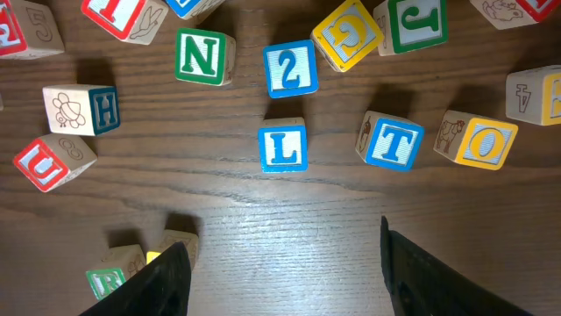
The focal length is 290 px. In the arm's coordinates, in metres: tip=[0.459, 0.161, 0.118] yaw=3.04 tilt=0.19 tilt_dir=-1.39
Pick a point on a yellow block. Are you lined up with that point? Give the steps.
Yellow block: pixel (487, 132)
Where the gripper would land: (286, 175)
Error right in the image ≈ 0.122 m
Error up in the image ≈ 0.029 m
Image right, in the arm's axes = (cos(yaw), sin(yaw)) = (cos(3.04), sin(3.04)) = (-0.995, 0.101)
Image up, in the arm's axes = (-sin(yaw), cos(yaw)) = (-0.101, -0.995)
Move = error right · image right + error up · image up = 0.122 · (-0.995, 0.101) + 0.029 · (-0.101, -0.995) = (-0.124, -0.017) m
Goal = tip + move = (0.459, 0.161) + (-0.124, -0.017) = (0.335, 0.144) m
Distance to move = √((-0.124)² + (-0.017)²) = 0.125 m
Lined up (within 0.02 m)? 0.125 ≥ 0.02, so no
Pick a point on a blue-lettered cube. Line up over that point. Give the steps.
Blue-lettered cube: pixel (291, 69)
Where the gripper would land: (286, 175)
Error right in the image ≈ 0.002 m
Error up in the image ≈ 0.066 m
Image right, in the arm's axes = (cos(yaw), sin(yaw)) = (cos(3.04), sin(3.04)) = (-0.995, 0.101)
Image up, in the arm's axes = (-sin(yaw), cos(yaw)) = (-0.101, -0.995)
Move = error right · image right + error up · image up = 0.002 · (-0.995, 0.101) + 0.066 · (-0.101, -0.995) = (-0.009, -0.065) m
Goal = tip + move = (0.459, 0.161) + (-0.009, -0.065) = (0.450, 0.096) m
Distance to move = √((-0.009)² + (-0.065)²) = 0.066 m
Lined up to begin with (within 0.02 m)? 0.066 ≥ 0.02, so no
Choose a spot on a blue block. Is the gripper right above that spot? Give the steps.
Blue block: pixel (396, 140)
Where the gripper would land: (286, 175)
Error right in the image ≈ 0.067 m
Error up in the image ≈ 0.024 m
Image right, in the arm's axes = (cos(yaw), sin(yaw)) = (cos(3.04), sin(3.04)) = (-0.995, 0.101)
Image up, in the arm's axes = (-sin(yaw), cos(yaw)) = (-0.101, -0.995)
Move = error right · image right + error up · image up = 0.067 · (-0.995, 0.101) + 0.024 · (-0.101, -0.995) = (-0.069, -0.017) m
Goal = tip + move = (0.459, 0.161) + (-0.069, -0.017) = (0.390, 0.144) m
Distance to move = √((-0.069)² + (-0.017)²) = 0.071 m
Lined up (within 0.02 m)? 0.071 ≥ 0.02, so no
